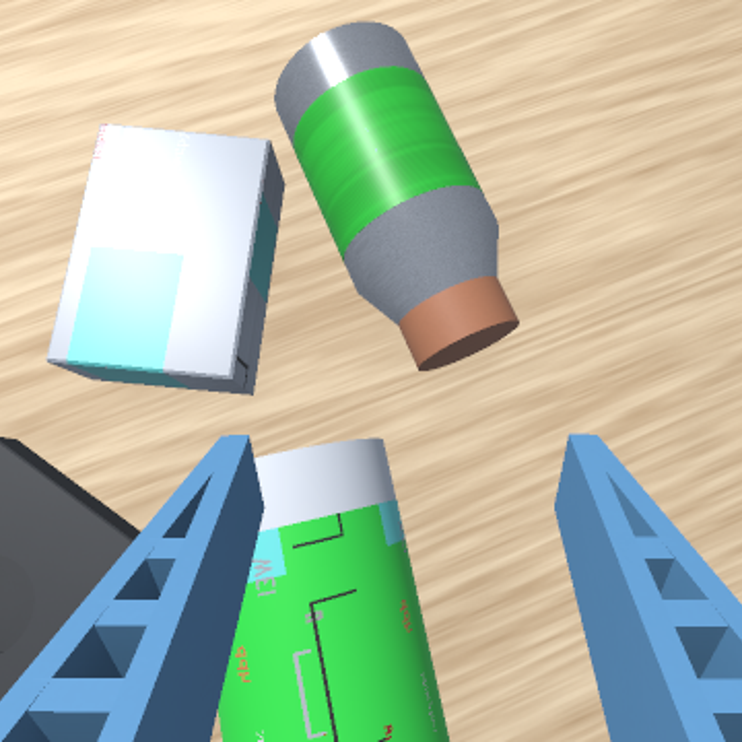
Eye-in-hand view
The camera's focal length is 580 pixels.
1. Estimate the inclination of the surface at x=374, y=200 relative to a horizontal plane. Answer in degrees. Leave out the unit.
29
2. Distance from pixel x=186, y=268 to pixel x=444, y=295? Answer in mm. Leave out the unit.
69
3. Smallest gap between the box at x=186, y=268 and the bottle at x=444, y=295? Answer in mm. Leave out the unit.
5
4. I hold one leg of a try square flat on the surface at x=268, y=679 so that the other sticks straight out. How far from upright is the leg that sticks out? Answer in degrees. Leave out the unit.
19
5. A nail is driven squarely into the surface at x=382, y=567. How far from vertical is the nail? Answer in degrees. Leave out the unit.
49
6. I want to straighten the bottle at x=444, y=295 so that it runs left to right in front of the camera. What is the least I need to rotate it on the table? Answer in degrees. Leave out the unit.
67
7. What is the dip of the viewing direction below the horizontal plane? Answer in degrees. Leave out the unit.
78
